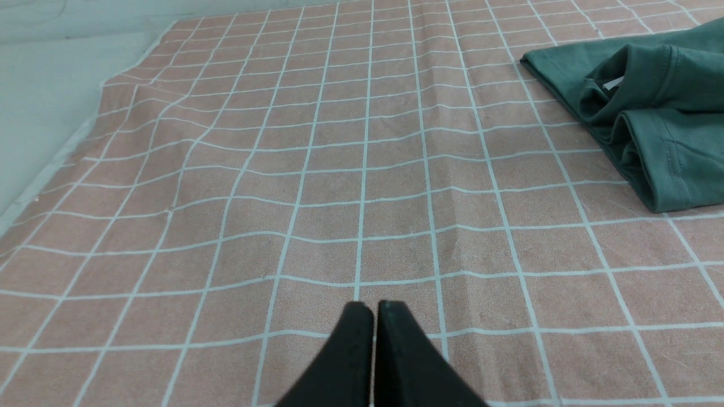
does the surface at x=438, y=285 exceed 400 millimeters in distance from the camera No
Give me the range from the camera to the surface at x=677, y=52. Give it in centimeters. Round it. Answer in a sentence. The surface at x=677, y=52 appears at a camera distance of 33 centimeters.
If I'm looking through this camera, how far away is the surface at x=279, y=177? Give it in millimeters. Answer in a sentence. The surface at x=279, y=177 sits 395 millimeters from the camera.
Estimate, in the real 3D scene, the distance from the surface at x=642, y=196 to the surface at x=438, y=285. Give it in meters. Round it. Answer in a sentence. As the crow flies, the surface at x=642, y=196 to the surface at x=438, y=285 is 0.15 meters.
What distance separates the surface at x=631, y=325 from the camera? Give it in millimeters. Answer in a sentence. Measured from the camera, the surface at x=631, y=325 is 259 millimeters away.
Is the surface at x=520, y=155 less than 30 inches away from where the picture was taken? Yes
